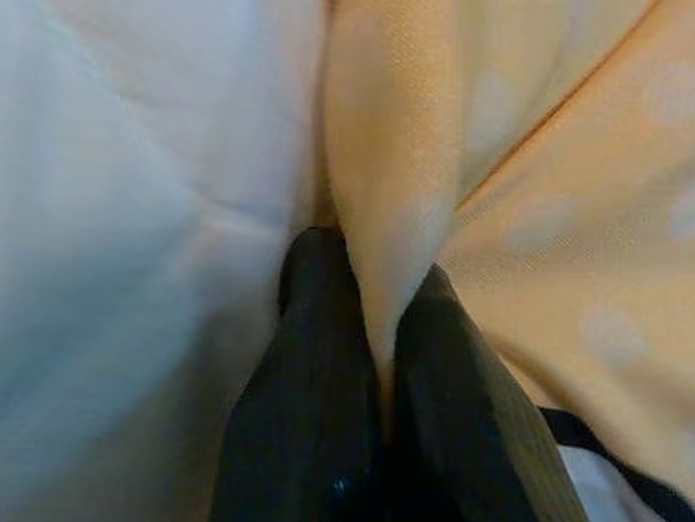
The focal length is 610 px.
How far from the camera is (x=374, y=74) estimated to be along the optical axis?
0.075 m

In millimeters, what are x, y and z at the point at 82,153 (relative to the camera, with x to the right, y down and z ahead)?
(-32, -13, 70)

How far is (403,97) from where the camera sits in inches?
2.79

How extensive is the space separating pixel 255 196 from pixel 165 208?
0.040 feet

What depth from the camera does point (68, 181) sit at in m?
0.070

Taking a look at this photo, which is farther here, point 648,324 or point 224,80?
point 648,324

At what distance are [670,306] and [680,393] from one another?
0.014 metres

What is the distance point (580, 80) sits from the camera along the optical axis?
9.8 cm

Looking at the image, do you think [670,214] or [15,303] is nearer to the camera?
[15,303]

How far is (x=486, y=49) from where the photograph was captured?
8.4 centimetres

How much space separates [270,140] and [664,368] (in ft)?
0.247

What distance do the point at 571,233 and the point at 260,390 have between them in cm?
6.1

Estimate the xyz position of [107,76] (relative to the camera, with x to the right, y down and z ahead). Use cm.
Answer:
(-2.9, -2.2, 7.0)

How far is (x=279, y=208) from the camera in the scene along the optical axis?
0.083m

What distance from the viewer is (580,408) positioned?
99 millimetres

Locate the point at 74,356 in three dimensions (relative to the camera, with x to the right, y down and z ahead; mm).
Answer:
(-33, 12, 73)

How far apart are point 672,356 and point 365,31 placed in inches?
2.93

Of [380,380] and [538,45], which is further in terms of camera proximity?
[538,45]

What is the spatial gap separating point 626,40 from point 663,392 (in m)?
0.058

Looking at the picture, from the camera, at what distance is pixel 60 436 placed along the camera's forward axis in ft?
0.239

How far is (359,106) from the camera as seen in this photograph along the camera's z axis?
0.252 feet
